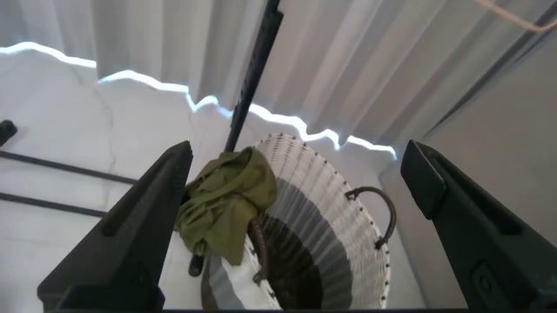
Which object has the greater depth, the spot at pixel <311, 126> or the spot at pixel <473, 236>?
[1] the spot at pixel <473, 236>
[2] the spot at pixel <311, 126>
[2]
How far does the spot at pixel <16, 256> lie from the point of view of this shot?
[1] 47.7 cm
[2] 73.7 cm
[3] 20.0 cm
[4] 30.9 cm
[2]
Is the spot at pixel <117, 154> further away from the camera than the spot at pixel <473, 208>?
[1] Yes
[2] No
[1]
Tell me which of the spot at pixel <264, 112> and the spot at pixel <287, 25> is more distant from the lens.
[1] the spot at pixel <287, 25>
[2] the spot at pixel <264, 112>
[2]
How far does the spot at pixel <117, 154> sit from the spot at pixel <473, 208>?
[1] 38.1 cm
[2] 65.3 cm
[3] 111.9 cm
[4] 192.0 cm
[3]
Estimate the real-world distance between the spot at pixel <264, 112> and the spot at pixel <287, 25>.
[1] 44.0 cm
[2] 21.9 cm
[1]
